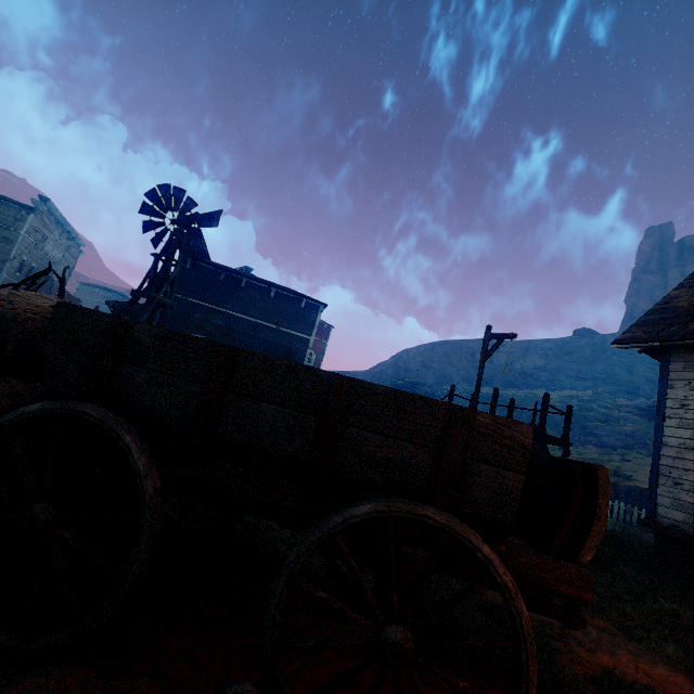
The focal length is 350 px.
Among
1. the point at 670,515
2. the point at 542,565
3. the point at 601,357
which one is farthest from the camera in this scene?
the point at 601,357

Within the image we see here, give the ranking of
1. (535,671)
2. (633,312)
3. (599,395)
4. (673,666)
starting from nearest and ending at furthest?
(535,671), (673,666), (599,395), (633,312)

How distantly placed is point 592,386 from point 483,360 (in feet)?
194

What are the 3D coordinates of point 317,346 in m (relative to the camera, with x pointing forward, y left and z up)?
(40.56, 3.49, 0.06)

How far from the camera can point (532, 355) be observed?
69688mm

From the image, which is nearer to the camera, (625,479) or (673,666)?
(673,666)

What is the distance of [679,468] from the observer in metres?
7.37

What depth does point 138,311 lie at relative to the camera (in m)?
18.5

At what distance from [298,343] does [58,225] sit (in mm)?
32914

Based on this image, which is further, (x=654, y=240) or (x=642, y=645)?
(x=654, y=240)

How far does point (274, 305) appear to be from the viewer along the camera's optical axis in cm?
1938

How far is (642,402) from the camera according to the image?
48656mm

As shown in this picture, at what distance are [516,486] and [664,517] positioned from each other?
8659 mm

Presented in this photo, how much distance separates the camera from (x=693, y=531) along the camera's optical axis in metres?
6.89

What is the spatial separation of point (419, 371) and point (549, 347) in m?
26.5

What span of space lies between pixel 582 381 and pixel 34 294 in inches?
2854

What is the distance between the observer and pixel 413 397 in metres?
1.79

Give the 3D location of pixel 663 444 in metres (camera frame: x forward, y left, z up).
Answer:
(7.73, -7.04, -2.16)

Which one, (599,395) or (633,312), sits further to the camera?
(633,312)

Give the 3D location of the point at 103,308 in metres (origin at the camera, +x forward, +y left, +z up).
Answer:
(61.28, 42.99, 6.80)

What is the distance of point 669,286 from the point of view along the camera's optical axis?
71.1m

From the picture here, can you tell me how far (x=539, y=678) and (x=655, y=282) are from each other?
324 ft

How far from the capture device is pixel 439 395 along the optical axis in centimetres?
6016
